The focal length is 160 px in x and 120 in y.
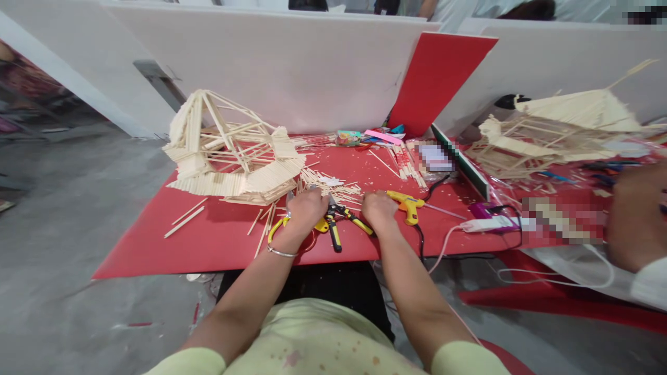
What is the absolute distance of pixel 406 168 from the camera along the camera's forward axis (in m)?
0.573

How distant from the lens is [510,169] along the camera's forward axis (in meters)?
0.556

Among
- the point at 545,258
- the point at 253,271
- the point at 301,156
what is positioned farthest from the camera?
the point at 545,258

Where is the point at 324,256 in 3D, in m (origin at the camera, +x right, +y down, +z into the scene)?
(-0.023, 0.208, 0.371)

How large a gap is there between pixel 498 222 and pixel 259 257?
1.815ft

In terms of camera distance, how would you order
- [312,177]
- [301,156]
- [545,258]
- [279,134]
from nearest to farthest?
[301,156] → [279,134] → [312,177] → [545,258]

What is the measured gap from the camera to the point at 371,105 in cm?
59.1

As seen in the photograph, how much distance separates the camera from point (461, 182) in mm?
551

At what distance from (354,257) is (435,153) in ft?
1.594

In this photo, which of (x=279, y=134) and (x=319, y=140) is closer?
(x=279, y=134)

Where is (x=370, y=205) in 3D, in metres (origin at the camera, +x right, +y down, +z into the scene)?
(0.082, 0.055, 0.378)

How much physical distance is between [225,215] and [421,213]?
0.517 metres

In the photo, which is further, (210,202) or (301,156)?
(210,202)

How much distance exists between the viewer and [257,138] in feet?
1.274

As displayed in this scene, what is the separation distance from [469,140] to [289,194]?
0.784 meters

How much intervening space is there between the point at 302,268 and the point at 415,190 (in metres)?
0.448

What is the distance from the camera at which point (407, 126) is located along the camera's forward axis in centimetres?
65.2

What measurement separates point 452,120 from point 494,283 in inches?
48.00

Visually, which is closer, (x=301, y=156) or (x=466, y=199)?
(x=301, y=156)

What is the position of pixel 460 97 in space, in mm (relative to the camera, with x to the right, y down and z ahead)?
(446, -427, 623)

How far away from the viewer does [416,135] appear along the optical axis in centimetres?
67.2

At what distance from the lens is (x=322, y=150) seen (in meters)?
0.622

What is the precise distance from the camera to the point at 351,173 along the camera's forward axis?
547mm
